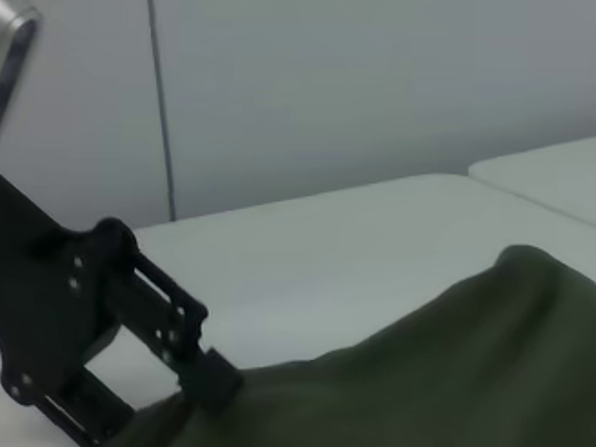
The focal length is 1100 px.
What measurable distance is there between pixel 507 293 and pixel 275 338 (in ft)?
0.382

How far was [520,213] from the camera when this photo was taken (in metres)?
0.720

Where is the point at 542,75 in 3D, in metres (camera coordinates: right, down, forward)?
(0.199, -0.121, 0.891)

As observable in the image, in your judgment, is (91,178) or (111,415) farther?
(91,178)

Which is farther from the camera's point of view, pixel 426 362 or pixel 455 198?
pixel 455 198

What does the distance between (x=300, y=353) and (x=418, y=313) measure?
6.0 cm

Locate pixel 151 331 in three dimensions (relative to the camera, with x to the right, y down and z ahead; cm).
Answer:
(-5.3, 3.9, 40.4)

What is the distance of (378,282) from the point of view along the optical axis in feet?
2.023

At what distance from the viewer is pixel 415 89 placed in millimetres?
853

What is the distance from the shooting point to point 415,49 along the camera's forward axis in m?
0.843

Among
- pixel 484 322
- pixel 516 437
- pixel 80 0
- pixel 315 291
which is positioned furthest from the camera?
pixel 80 0

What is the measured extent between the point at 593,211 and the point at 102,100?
341mm

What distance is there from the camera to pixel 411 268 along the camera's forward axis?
63.6 centimetres

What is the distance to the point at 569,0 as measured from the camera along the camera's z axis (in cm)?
87.9

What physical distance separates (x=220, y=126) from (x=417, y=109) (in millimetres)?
161

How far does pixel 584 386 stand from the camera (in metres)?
0.457

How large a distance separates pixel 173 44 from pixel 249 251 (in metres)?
0.182

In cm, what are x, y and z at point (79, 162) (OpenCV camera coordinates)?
(-15.4, -4.3, 77.4)

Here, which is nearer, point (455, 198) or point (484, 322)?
point (484, 322)

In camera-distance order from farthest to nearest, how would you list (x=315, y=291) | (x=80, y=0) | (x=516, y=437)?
1. (x=80, y=0)
2. (x=315, y=291)
3. (x=516, y=437)

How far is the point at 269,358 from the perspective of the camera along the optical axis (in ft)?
1.728

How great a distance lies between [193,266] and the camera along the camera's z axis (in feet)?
2.177

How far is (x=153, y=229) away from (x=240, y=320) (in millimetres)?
180
